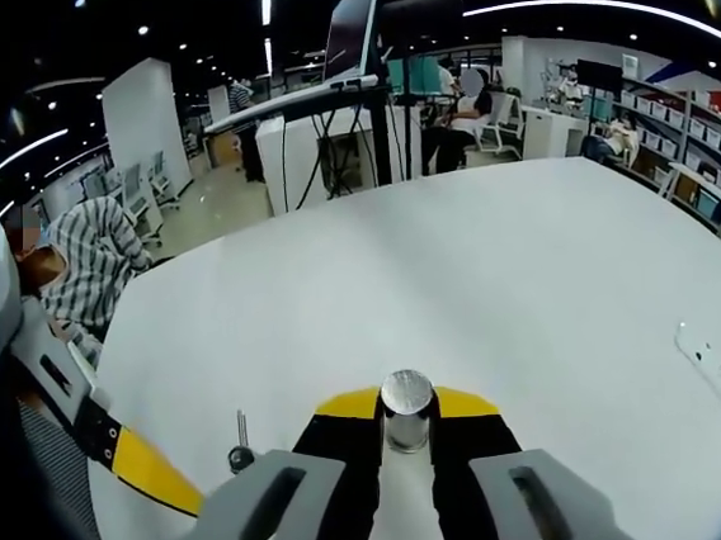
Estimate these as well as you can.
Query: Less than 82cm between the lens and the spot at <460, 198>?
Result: yes
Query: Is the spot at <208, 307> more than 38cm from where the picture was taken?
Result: no
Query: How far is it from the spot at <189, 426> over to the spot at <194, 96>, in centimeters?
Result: 554.4cm
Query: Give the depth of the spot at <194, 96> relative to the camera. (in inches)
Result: 136.2in
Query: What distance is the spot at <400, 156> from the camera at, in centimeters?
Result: 174.8cm
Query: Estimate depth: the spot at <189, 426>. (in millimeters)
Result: 145mm
